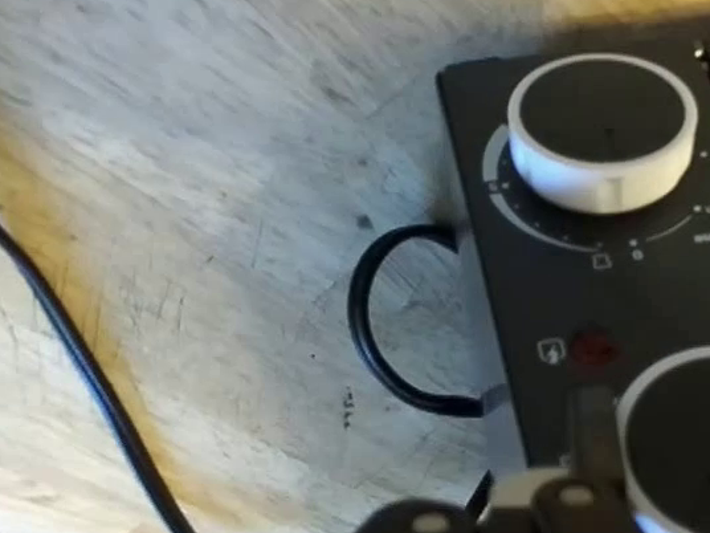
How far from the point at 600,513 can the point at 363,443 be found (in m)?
0.281

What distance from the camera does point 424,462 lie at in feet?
1.316

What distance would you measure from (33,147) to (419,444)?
0.181m

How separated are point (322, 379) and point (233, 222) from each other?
7.8cm

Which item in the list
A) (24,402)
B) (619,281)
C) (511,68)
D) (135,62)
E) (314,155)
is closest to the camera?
(619,281)

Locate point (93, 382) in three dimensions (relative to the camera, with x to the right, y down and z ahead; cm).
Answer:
(-8.6, 4.0, 35.4)

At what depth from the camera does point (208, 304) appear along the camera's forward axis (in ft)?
1.115

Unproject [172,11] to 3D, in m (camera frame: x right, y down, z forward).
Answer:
(-0.045, -0.066, 0.272)

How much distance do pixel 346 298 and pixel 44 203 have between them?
9.6 centimetres

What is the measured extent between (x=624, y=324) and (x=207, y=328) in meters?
0.184

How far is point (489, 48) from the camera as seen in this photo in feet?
0.921

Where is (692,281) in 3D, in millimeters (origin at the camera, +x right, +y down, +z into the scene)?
(72, 3, 199)

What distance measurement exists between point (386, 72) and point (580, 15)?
5.8 cm

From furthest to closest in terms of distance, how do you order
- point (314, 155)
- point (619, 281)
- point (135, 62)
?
point (314, 155) > point (135, 62) > point (619, 281)

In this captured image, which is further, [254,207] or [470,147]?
[254,207]

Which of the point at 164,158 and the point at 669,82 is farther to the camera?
the point at 164,158

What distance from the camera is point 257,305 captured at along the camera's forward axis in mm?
341

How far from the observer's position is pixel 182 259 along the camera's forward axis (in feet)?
1.071

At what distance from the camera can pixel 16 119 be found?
29.2 cm

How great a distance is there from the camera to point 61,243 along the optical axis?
0.320 meters

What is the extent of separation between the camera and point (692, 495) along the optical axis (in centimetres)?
15.2

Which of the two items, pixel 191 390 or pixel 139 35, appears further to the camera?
pixel 191 390

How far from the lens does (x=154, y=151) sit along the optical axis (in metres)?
0.300
